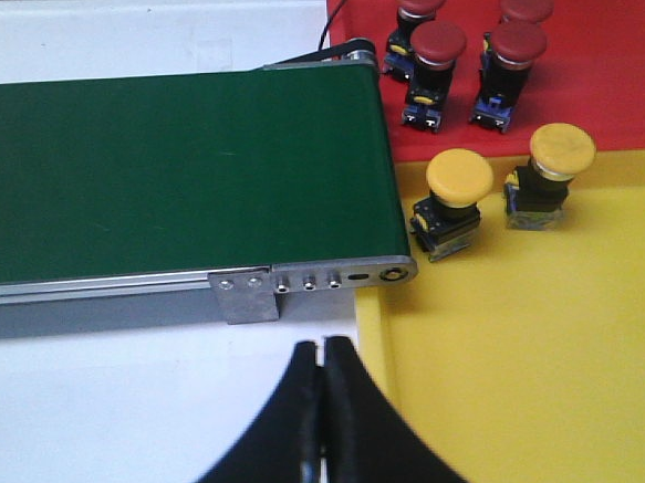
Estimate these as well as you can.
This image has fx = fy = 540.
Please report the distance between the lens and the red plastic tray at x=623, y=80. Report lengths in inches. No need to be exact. 18 in from the camera.
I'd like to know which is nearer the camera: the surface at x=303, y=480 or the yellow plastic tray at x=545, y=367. That would be the surface at x=303, y=480.
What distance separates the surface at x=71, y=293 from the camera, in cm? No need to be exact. I'd estimate 29 cm.
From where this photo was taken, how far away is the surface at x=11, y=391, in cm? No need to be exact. It's 33 cm away.
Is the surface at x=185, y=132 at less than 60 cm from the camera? yes
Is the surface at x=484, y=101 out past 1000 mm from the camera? no
